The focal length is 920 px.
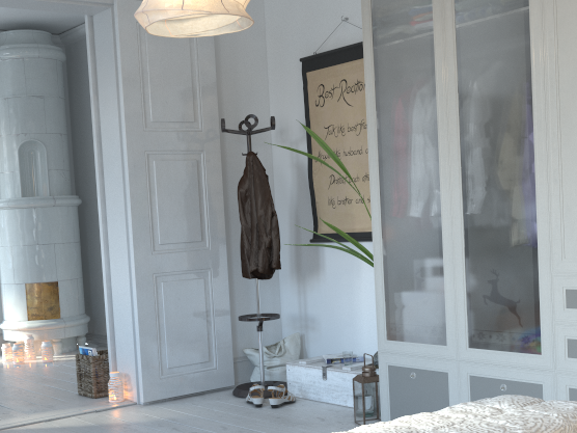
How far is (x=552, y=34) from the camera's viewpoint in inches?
141

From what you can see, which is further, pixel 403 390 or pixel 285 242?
pixel 285 242

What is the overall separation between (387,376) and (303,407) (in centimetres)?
88

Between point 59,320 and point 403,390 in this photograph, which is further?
point 59,320

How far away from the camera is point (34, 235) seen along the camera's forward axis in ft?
24.8

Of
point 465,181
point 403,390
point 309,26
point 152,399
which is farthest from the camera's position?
point 465,181

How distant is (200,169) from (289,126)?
27.1 inches

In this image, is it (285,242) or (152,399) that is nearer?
(152,399)

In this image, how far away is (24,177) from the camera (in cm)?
768

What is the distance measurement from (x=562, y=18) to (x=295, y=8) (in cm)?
255

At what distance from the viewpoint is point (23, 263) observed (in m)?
7.56

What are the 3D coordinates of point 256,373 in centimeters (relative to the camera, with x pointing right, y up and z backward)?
(-20, -99, -577)

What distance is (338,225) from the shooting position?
558 cm

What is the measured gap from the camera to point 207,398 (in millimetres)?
5441

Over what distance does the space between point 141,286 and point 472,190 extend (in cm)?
229

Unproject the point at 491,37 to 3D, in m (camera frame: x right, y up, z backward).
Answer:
(1.37, 1.20, -6.44)

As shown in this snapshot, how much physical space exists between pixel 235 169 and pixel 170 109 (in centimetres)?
63

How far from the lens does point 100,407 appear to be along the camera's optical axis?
525 centimetres

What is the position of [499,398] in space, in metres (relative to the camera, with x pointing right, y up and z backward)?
(0.50, -0.43, -2.20)

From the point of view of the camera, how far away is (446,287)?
4017mm

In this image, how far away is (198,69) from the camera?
563 centimetres

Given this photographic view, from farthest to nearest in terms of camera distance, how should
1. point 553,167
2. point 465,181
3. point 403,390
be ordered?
1. point 465,181
2. point 403,390
3. point 553,167

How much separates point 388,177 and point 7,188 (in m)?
3.18
